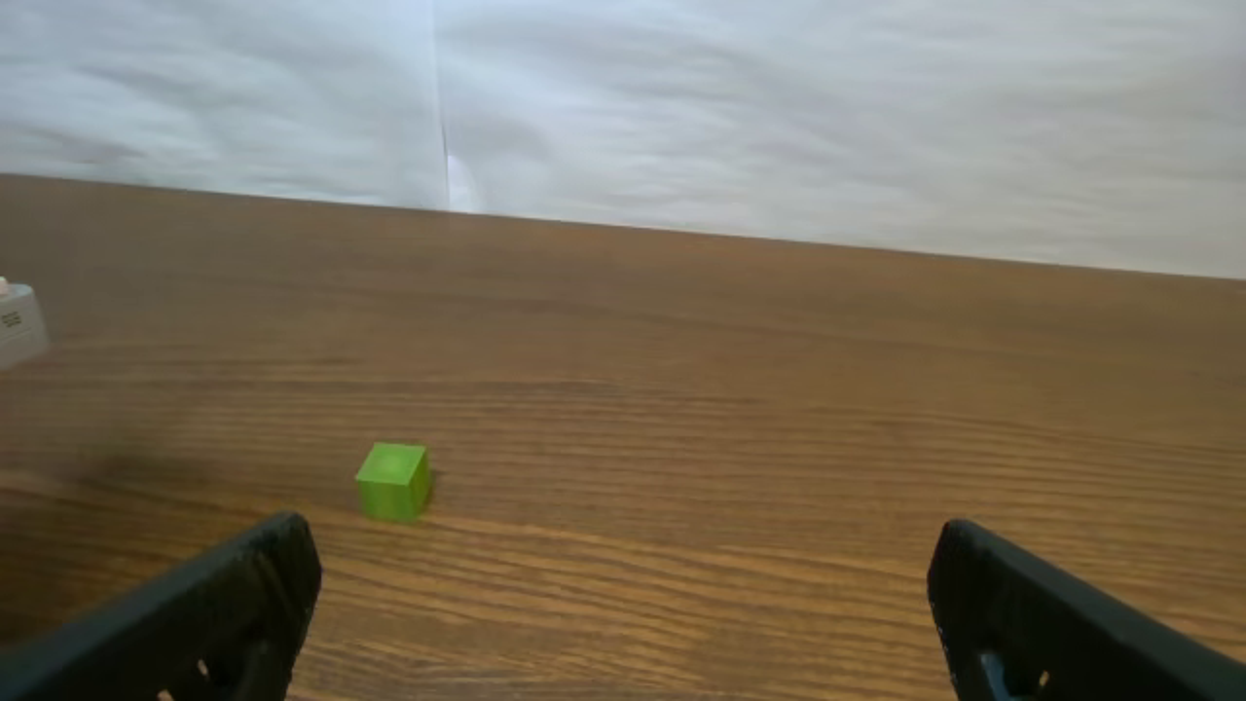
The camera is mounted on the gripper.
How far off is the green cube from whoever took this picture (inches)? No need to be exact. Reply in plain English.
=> Looks like 12 in.
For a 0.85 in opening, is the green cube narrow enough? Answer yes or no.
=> No
